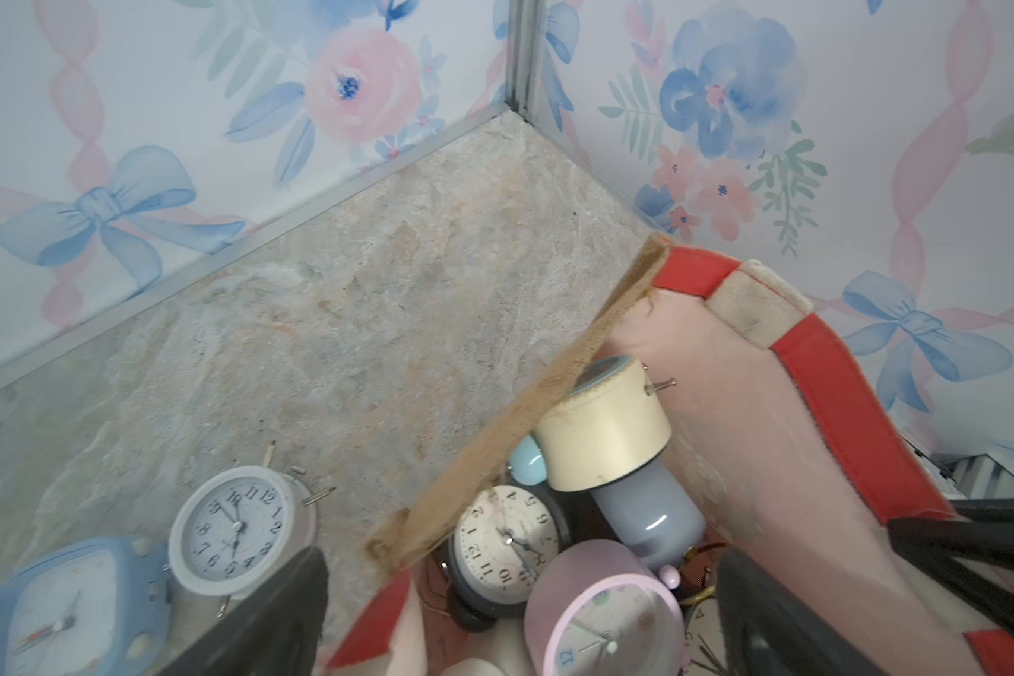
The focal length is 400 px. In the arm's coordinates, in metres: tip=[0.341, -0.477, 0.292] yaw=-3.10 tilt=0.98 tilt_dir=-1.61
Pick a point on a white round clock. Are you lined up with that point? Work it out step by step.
White round clock: pixel (247, 521)
Going straight down, the gripper lands at: (496, 568)
Offset right in the image ~ -0.186 m
Offset up in the image ~ 0.030 m
Image right, in the arm's axes = (cos(yaw), sin(yaw)) = (cos(-3.10), sin(-3.10)) = (-0.999, -0.042)
Image up, in the arm's axes = (-sin(yaw), cos(yaw)) = (0.042, -0.999)
Move = offset right * image right + offset up * image up = -0.186 * (-0.999, -0.042) + 0.030 * (0.042, -0.999) = (0.187, -0.022) m
Target = tip + move = (0.341, -0.477) + (0.187, -0.022) = (0.528, -0.499) m
Length of the move = sqrt(0.187**2 + (-0.022)**2) = 0.188 m
Lined up (within 0.02 m)? 0.188 >= 0.02, so no
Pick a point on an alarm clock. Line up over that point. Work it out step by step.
Alarm clock: pixel (603, 625)
Going straight down, the gripper lands at: (496, 568)
Offset right in the image ~ 0.058 m
Offset up in the image ~ -0.026 m
Image right, in the arm's axes = (cos(yaw), sin(yaw)) = (cos(-3.10), sin(-3.10)) = (-0.999, -0.042)
Image up, in the arm's axes = (-sin(yaw), cos(yaw)) = (0.042, -0.999)
Move = offset right * image right + offset up * image up = 0.058 * (-0.999, -0.042) + (-0.026) * (0.042, -0.999) = (-0.059, 0.024) m
Target = tip + move = (0.341, -0.477) + (-0.059, 0.024) = (0.282, -0.453) m
Length of the move = sqrt((-0.059)**2 + 0.024**2) = 0.064 m
Lined up already (within 0.02 m)? 0.064 >= 0.02, so no
